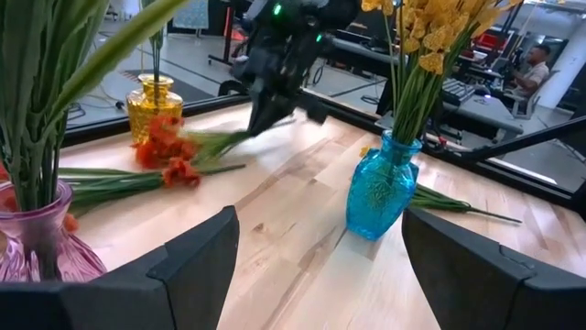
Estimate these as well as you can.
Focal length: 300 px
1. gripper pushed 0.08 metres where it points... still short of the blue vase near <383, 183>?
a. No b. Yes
b
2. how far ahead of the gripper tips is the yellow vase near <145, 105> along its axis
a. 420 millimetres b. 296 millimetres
b
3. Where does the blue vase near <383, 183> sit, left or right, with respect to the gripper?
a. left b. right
b
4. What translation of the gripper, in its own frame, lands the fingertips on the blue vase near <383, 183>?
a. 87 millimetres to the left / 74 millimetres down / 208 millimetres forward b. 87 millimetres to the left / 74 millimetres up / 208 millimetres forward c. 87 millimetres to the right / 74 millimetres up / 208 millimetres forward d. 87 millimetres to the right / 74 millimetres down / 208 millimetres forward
d
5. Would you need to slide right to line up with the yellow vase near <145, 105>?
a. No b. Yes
a
